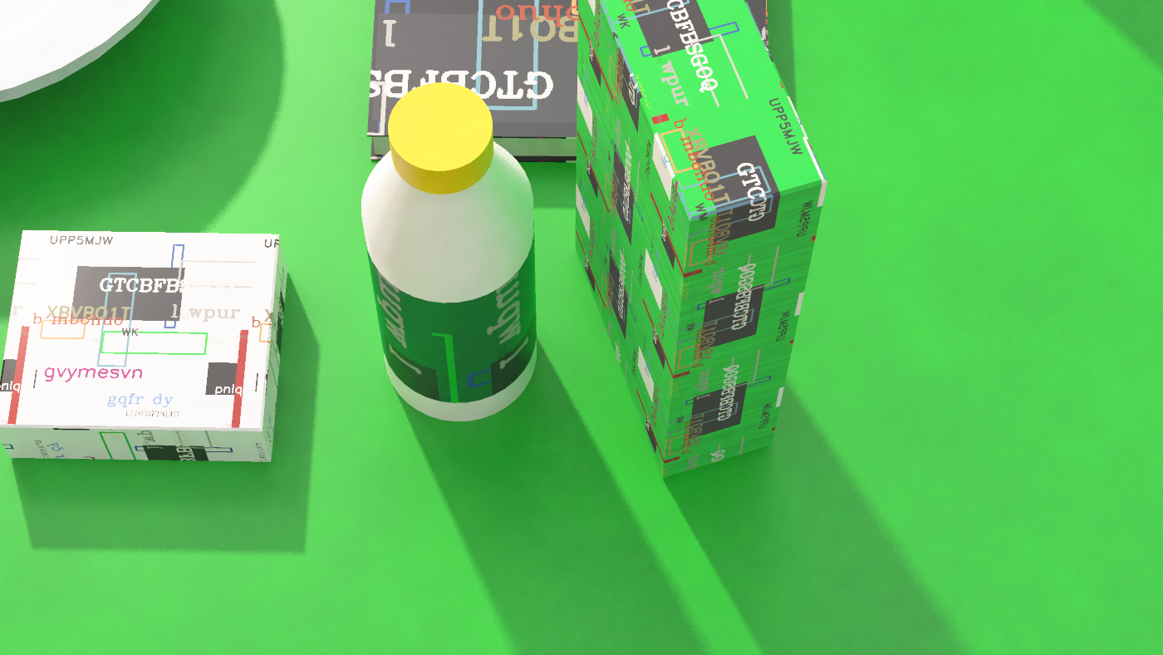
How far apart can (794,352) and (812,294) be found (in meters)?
0.024

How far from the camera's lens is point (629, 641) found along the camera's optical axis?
0.706 metres

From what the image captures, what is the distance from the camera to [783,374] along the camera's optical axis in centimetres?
68.8

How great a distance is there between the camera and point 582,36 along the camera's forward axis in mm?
648

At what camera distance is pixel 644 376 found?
2.331 ft

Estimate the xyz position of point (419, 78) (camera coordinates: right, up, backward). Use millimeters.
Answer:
(-58, 90, -784)

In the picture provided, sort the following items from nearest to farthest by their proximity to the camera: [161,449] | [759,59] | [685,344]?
[759,59] → [685,344] → [161,449]

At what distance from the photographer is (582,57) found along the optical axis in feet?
2.158

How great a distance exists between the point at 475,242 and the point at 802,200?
10.8 cm

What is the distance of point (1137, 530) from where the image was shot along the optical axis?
2.380 ft

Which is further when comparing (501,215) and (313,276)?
(313,276)

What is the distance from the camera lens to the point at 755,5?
31.51 inches

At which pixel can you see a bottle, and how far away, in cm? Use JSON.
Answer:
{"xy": [452, 257], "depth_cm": 64.6}

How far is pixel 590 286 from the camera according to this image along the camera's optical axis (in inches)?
30.06

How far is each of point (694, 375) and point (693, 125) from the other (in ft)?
0.337

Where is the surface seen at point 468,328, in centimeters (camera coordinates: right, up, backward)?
(-3.5, 0.0, -68.1)

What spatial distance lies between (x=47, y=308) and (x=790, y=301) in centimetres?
25.6

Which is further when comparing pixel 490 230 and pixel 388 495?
pixel 388 495
